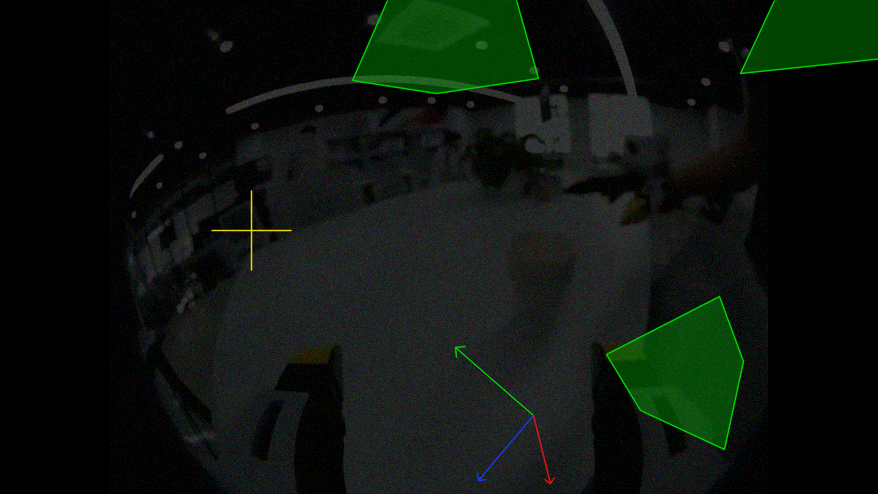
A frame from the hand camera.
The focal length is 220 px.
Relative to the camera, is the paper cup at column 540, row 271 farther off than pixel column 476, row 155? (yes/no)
no

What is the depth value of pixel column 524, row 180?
Around 0.841 m.

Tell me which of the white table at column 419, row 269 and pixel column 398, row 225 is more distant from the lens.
My answer is pixel column 398, row 225.

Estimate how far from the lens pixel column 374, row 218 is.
0.806 m from the camera.

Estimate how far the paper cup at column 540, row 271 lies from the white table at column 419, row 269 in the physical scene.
Close to 0.277 m.

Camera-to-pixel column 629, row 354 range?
I'd say 0.074 m.

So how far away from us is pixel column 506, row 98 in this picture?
Its depth is about 4.716 m.

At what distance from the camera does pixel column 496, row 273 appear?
It's about 0.382 m away.

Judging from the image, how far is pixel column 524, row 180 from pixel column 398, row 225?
My estimate is 0.530 m.

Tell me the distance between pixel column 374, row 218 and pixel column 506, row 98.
Around 5.822 m, point to point.

